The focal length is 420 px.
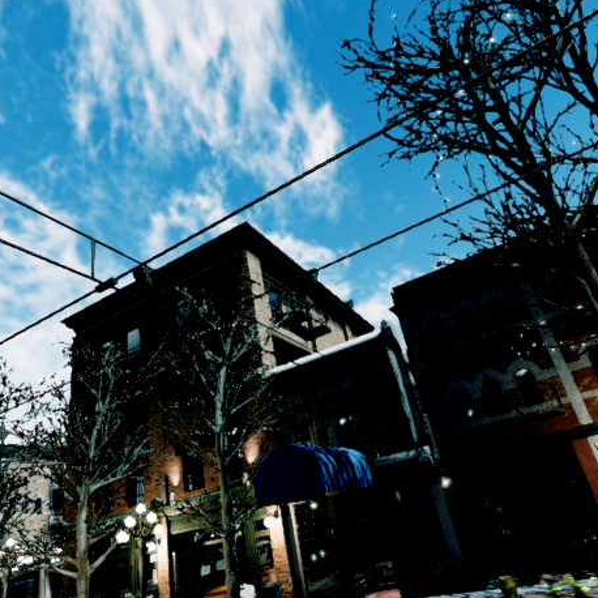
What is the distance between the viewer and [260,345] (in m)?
15.6

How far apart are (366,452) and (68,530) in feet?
44.2

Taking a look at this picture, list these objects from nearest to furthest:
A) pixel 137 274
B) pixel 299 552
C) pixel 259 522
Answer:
pixel 299 552
pixel 137 274
pixel 259 522

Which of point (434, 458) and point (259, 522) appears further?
point (259, 522)

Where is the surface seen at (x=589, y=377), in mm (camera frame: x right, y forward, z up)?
(8279, 11424, -2314)

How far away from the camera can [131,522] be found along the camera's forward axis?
1058 centimetres

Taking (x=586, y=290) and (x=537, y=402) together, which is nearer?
(x=586, y=290)

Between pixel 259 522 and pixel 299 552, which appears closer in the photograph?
pixel 299 552

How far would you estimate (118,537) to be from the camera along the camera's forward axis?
10.2 m

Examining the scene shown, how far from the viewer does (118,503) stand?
1677 cm

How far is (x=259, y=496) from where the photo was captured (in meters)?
9.79

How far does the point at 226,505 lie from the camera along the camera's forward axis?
34.3 ft

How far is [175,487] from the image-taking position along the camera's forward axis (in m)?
15.6

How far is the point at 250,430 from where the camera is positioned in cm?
1131

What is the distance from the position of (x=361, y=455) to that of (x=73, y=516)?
13.5 metres

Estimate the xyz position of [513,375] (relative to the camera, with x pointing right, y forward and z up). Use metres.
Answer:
(6.60, 12.40, -2.42)

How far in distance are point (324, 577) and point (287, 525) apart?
6.22 feet

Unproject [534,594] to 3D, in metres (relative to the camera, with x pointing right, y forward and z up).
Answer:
(5.39, 8.82, -6.80)

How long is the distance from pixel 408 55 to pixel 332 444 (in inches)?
462

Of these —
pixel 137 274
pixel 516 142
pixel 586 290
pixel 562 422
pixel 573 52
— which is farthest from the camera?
pixel 137 274

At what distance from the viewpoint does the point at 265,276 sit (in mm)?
18452

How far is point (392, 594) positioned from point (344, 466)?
505 cm

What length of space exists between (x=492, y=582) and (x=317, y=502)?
211 inches
